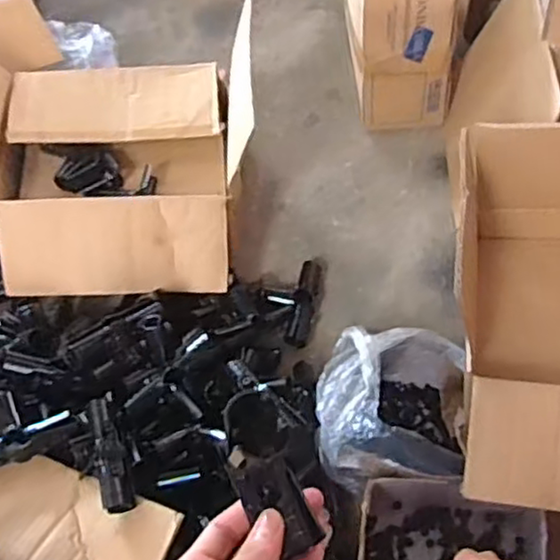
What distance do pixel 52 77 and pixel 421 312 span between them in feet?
2.145

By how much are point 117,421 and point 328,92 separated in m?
0.700

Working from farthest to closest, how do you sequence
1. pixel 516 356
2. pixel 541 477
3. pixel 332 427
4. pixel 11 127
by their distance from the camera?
pixel 11 127 → pixel 516 356 → pixel 332 427 → pixel 541 477

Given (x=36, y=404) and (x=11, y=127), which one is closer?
(x=36, y=404)

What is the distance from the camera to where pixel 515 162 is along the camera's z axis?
0.836 metres

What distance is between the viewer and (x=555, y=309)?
825 mm

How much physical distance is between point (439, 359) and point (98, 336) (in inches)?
17.08

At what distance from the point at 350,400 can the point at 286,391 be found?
0.286 ft

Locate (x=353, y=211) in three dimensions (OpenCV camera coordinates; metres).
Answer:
(0.122, -0.106, 1.081)

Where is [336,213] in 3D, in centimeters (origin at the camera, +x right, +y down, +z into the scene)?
(9.3, -10.3, 108.1)

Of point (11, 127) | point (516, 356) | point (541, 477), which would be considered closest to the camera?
point (541, 477)

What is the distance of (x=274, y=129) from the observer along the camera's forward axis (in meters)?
1.187

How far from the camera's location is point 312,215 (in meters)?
1.088

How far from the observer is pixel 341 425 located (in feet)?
2.492

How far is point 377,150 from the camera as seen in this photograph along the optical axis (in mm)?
1140

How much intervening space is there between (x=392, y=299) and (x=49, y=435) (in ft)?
1.637

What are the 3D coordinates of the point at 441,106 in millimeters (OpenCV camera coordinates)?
(268, -281, 1116)

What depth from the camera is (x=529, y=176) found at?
83.6 centimetres

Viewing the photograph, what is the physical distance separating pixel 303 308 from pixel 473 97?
453mm

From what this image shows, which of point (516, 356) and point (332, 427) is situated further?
point (516, 356)

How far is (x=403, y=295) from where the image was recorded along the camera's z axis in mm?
983

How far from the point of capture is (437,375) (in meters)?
0.877
